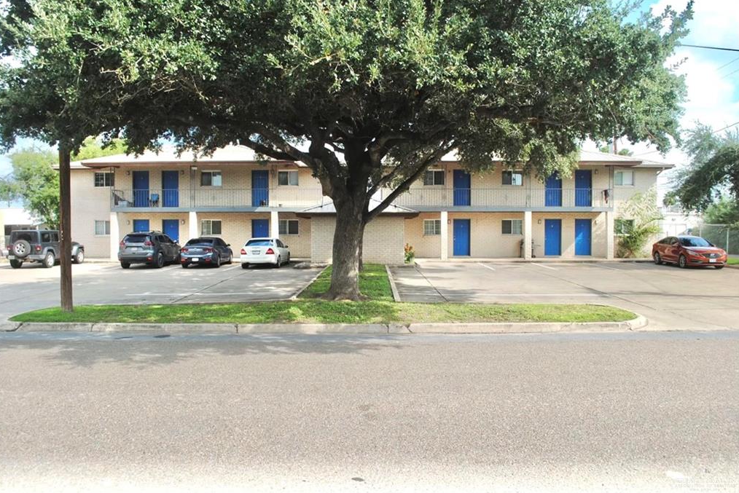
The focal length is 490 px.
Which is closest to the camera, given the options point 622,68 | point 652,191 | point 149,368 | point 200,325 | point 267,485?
point 267,485

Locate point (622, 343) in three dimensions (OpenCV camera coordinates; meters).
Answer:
(4.18, 1.60, 8.14)

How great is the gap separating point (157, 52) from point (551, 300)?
1074cm

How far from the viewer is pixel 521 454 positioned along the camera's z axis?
3838 millimetres

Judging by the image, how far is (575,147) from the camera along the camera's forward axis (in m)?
13.8

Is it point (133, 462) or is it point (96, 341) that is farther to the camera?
point (96, 341)

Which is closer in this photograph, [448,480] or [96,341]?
[448,480]

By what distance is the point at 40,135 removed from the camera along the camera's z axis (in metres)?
9.56

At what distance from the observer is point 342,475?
3.48 metres

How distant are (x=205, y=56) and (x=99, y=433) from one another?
5.35m

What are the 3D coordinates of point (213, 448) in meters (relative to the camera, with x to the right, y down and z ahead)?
(-1.25, 1.61, 3.91)

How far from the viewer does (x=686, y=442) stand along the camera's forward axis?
4051 mm

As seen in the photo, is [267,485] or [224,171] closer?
[267,485]

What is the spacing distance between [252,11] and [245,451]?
254 inches

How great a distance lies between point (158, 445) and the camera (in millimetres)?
3981

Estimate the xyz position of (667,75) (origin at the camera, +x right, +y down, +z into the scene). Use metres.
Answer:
(7.05, -4.05, 11.65)

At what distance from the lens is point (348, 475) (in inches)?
137

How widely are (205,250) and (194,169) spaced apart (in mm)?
7995

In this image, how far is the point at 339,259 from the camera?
1208 cm

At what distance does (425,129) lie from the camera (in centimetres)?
1172

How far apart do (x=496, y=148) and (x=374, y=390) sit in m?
10.9

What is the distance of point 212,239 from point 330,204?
6407 mm

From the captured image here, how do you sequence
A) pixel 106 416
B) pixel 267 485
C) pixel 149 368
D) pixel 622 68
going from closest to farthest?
pixel 267 485
pixel 106 416
pixel 149 368
pixel 622 68
